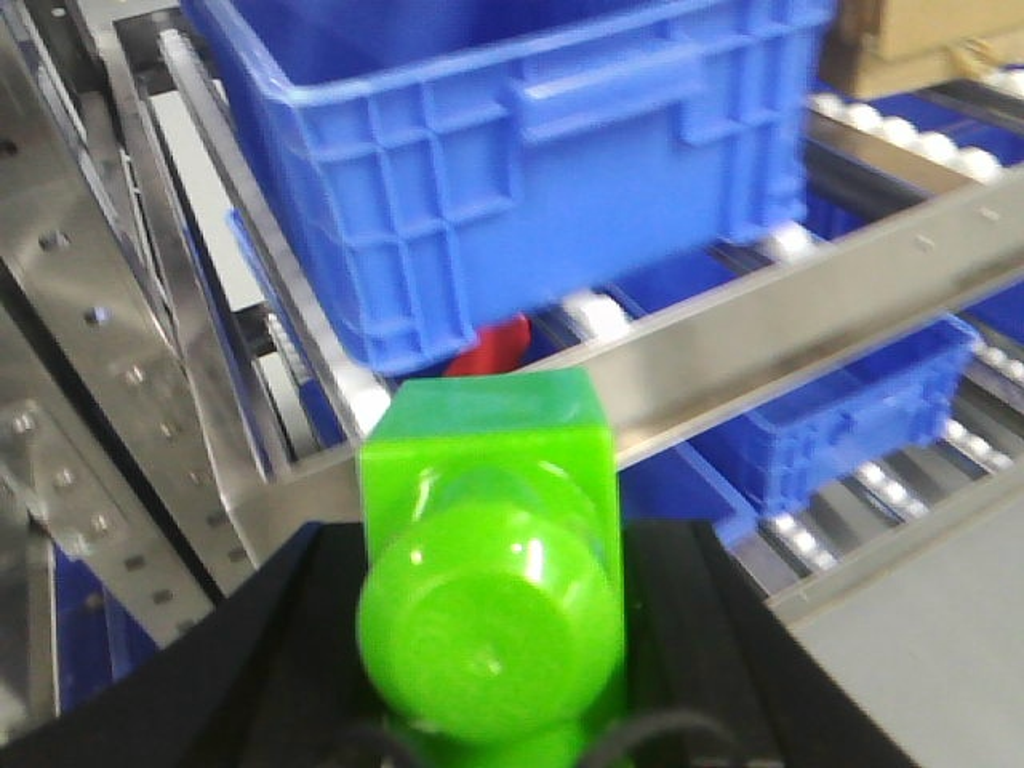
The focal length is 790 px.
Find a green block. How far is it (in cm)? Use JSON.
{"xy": [492, 631], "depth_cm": 8.3}
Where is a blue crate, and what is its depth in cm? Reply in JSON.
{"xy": [468, 160], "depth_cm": 41.1}
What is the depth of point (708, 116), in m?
0.463
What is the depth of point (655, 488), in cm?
102.8
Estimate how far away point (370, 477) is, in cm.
10.1
